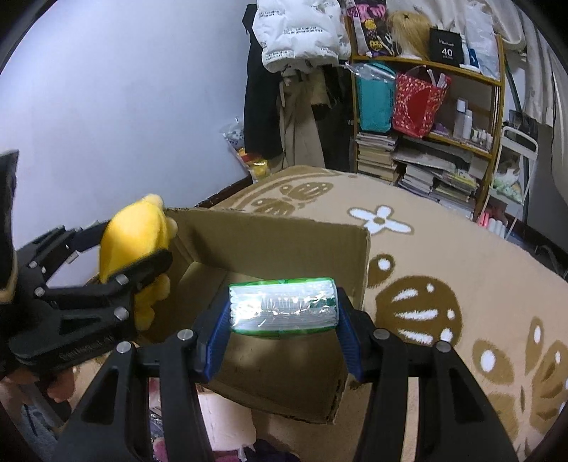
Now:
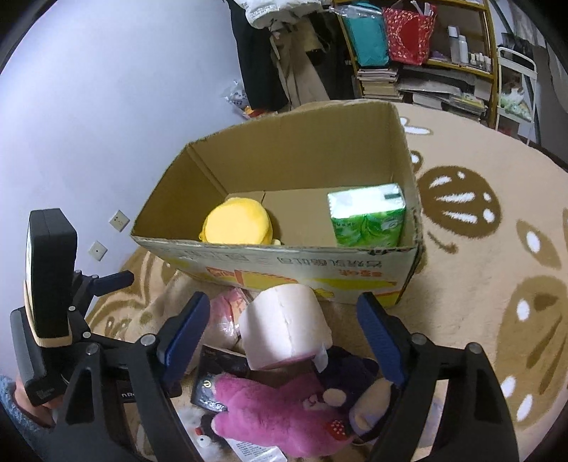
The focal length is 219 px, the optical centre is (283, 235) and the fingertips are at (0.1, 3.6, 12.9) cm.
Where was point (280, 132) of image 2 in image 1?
[247, 228]
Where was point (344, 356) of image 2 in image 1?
[269, 453]
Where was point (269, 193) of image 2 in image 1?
[231, 275]
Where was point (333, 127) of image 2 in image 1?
[303, 240]
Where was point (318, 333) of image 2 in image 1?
[240, 438]
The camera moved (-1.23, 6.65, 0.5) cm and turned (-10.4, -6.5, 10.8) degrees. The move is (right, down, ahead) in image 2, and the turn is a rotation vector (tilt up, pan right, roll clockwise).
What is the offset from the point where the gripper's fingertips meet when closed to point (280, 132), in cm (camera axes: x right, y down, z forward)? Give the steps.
Match in image 1: (247, 228)
Lens distortion: too large to triangulate
Depth by eye: about 20.9 cm
Right of the camera: about -0.3 cm
Down from the camera: about -10.6 cm
Offset = (right, down, depth) - fingertips = (-0.3, -10.6, 20.9) - (0.1, 3.6, 12.9) = (-0.4, -14.2, 8.0) cm
Would the fingertips close on that exact spot? no
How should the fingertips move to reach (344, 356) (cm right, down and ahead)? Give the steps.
Match in image 1: (269, 453)
Lens distortion: too large to triangulate
Depth by eye: about 13.4 cm
Right of the camera: about 4.4 cm
Down from the camera: about 8.6 cm
Offset = (right, down, depth) - fingertips = (4.4, 8.6, 13.4) - (0.1, 3.6, 12.9) = (4.3, 5.0, 0.5) cm
Would the fingertips close on that exact spot? no
